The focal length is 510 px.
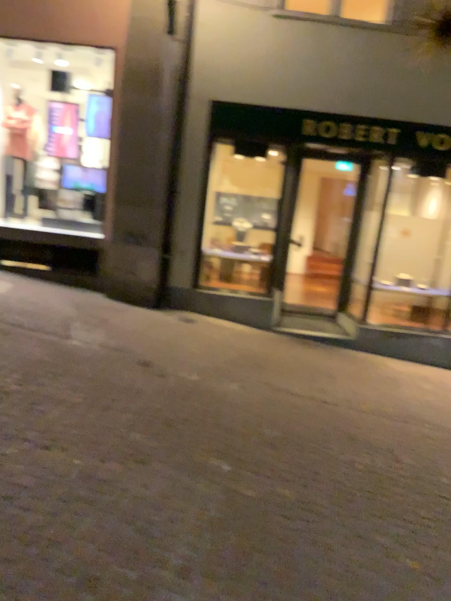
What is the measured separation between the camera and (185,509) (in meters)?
2.40

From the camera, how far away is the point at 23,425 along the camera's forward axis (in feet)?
9.37

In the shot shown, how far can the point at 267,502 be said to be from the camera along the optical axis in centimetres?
266

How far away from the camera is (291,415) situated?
407 cm

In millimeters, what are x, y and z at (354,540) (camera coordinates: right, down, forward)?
(648, 1227, 2518)

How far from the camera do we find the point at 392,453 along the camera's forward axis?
3775 mm

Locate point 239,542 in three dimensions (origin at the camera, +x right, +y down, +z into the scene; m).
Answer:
(0.07, 1.11, 2.25)

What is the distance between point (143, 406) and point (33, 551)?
171 centimetres

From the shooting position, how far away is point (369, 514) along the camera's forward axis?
2.81 meters

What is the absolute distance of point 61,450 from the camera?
105 inches

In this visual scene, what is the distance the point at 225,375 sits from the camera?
479 cm

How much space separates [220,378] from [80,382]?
142 centimetres

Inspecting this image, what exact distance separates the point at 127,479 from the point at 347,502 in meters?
1.27

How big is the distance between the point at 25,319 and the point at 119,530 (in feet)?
10.7

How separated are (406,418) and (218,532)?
2915mm

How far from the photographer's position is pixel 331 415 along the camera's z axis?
14.0ft

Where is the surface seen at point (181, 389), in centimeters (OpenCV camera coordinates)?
(-36, 78, 412)
